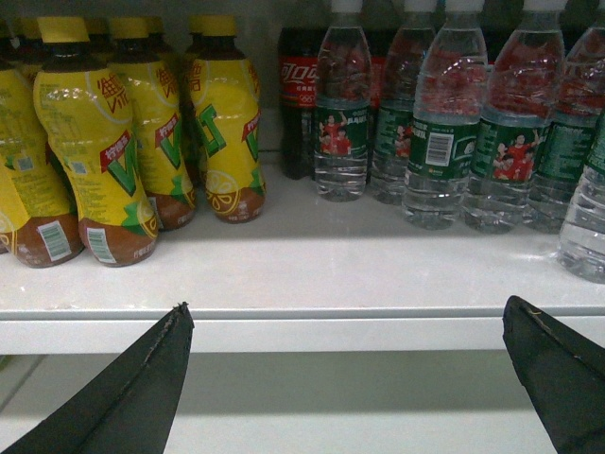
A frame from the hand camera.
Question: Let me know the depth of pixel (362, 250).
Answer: 38.5 centimeters.

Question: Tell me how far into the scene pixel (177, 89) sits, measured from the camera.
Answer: 36.2 centimeters.

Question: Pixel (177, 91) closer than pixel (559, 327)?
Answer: No.

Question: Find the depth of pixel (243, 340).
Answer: 30.8 centimeters.

